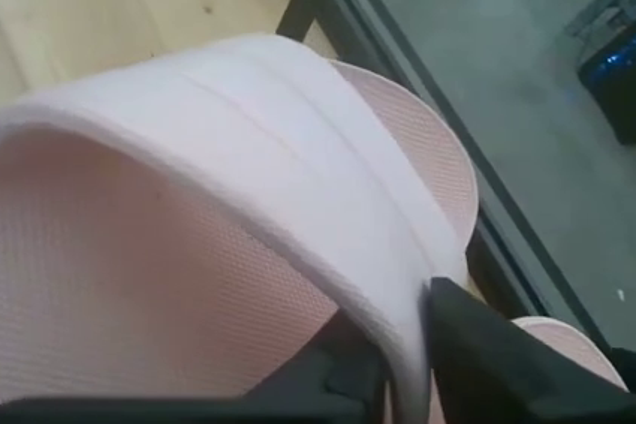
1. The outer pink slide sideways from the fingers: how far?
33 millimetres to the left.
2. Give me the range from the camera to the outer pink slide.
81 millimetres.
